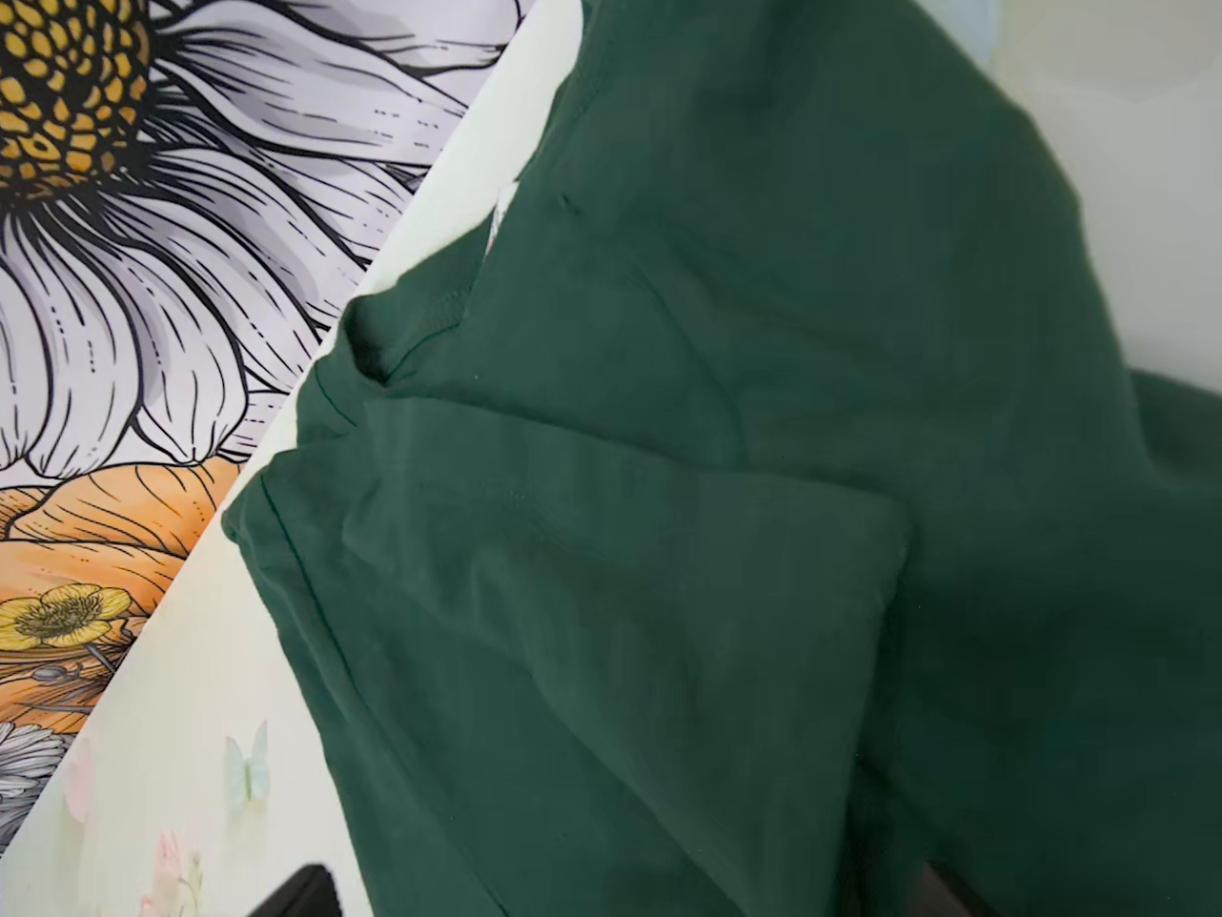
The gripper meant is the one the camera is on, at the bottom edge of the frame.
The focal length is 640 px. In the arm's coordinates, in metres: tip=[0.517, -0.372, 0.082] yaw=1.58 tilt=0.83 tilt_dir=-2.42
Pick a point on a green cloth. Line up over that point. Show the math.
Green cloth: at (760, 576)
Spot straight below the gripper: (785, 809)
Error right in the picture ≈ -0.001 m
Error up in the picture ≈ 0.049 m
Picture right, in the arm's axes = (cos(yaw), sin(yaw)) = (cos(1.58), sin(1.58)) = (-0.009, 1.000)
Picture up, in the arm's axes = (-sin(yaw), cos(yaw)) = (-1.000, -0.009)
Move = error right × picture right + error up × picture up = -0.001 × (-0.009, 1.000) + 0.049 × (-1.000, -0.009) = (-0.049, -0.001) m
Target = tip + move = (0.517, -0.372) + (-0.049, -0.001) = (0.468, -0.373) m
Distance to move = √((-0.049)² + (-0.001)²) = 0.049 m
Lined up before the move (within 0.02 m)? 0.049 ≥ 0.02, so no
